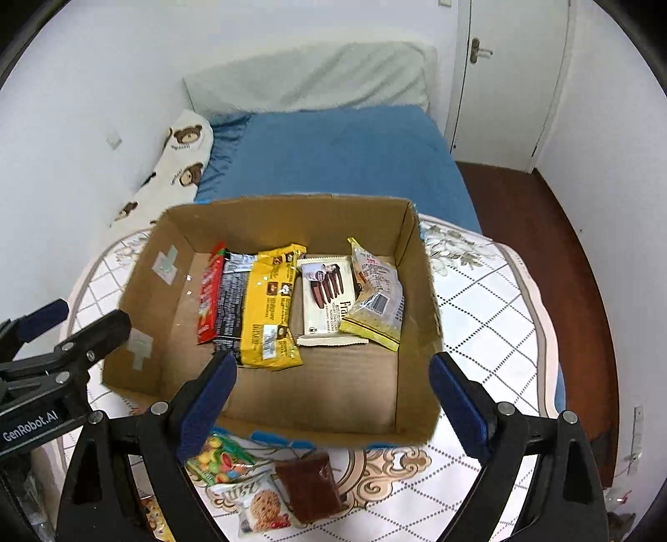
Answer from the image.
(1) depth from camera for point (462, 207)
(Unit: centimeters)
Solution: approx. 81.9 cm
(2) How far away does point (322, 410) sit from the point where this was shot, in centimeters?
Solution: approx. 26.3 cm
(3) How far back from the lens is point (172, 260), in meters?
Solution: approx. 0.324 m
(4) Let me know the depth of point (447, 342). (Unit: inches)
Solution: approx. 11.0 in
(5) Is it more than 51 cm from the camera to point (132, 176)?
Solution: yes
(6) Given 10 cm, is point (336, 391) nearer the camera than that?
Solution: no
